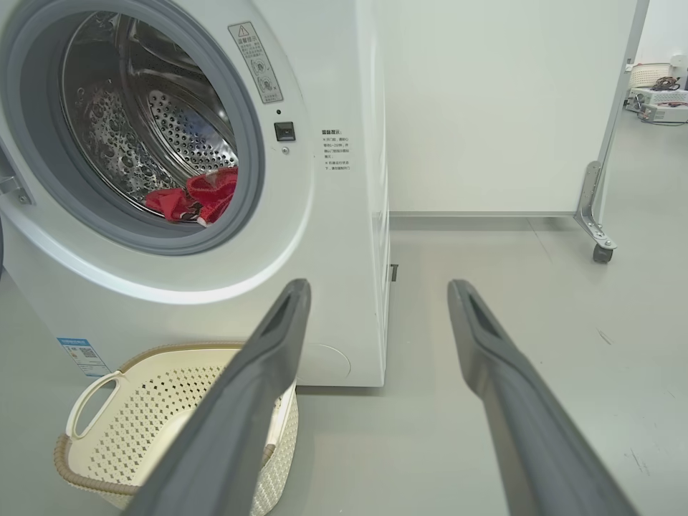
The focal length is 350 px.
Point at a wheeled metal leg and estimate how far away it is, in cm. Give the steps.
Pixel: (605, 246)
Edge pixels: (585, 176), (601, 262)
Size in the image = sqrt((601 - 585)^2 + (262 - 176)^2) = 87 px
Real size ≈ 23.4 cm
Distance = focal length * real size / size in the image = 350 * 23.4 / 87 = 94.1 cm
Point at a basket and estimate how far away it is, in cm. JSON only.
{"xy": [105, 457], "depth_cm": 45.3}
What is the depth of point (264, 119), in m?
0.374
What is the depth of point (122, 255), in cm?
49.2
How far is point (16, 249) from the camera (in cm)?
47.4
